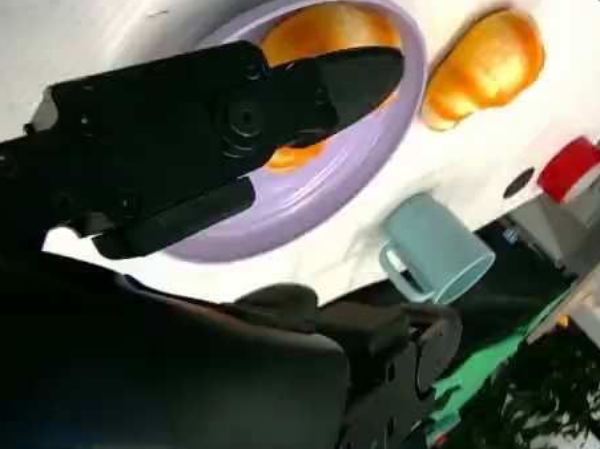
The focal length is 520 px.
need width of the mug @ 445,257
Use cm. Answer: 11.6 cm
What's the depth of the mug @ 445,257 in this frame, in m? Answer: 0.513 m
